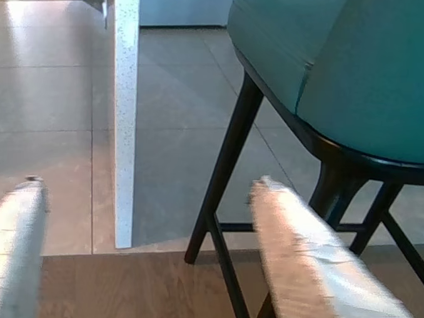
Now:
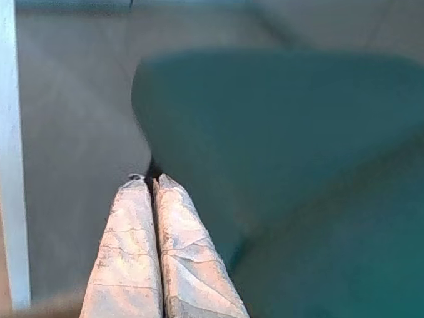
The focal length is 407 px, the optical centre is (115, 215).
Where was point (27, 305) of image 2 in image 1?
[128, 248]
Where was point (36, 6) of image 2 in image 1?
[148, 27]
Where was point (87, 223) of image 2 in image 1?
[185, 191]
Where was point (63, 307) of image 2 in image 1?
[158, 252]
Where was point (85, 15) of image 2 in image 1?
[191, 32]
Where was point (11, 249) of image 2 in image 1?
[120, 186]
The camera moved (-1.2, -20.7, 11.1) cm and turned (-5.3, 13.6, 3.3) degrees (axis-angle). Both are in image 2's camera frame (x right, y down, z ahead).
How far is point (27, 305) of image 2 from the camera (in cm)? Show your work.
In image 1: (128, 248)
Lens distortion: small
Corrected for the turn = (128, 248) rotated by (5.3, -13.6, -3.3) degrees = (31, 212)
Disparity in y = 212 − 305 = -93 px
Pixels from centre = 212 − 215 = -3 px
Depth = (focal length × move down − pixels from centre × move ahead) / disparity = (407 × (-20.7) − (-3) × 11.1) / (-93) = (-8424.9 − (-33.3)) / (-93) = -8391.6 / (-93) = 90.2 cm
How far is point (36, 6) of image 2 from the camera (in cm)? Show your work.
In image 1: (148, 27)
Lens distortion: small
Corrected for the turn = (148, 27) rotated by (5.3, -13.6, -3.3) degrees = (37, -23)
Disparity in y = -23 − 6 = -29 px
Pixels from centre = -23 − 215 = -238 px
Depth = (focal length × move down − pixels from centre × move ahead) / disparity = (407 × (-20.7) − (-238) × 11.1) / (-29) = (-8424.9 − (-2641.8)) / (-29) = -5783.1 / (-29) = 199.4 cm
